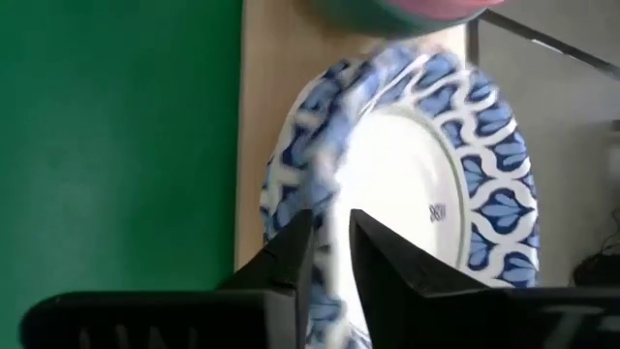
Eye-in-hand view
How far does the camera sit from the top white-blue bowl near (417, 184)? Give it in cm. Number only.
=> 19.3
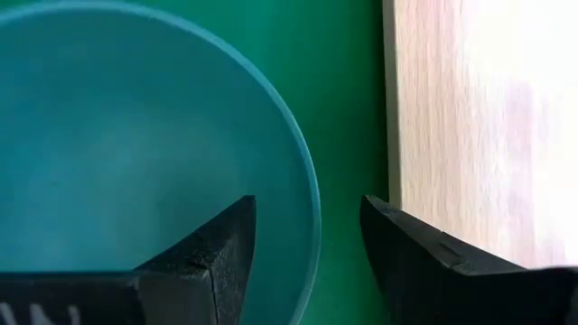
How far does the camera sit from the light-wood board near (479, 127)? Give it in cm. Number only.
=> 13.2
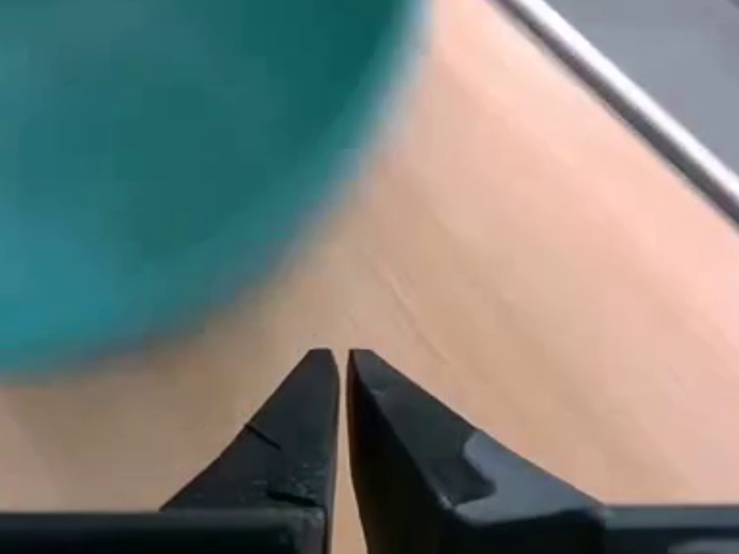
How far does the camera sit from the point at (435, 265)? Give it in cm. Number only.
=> 16.1
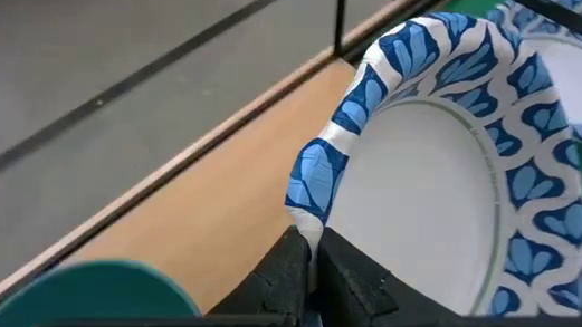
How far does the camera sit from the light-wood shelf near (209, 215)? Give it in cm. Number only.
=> 30.3
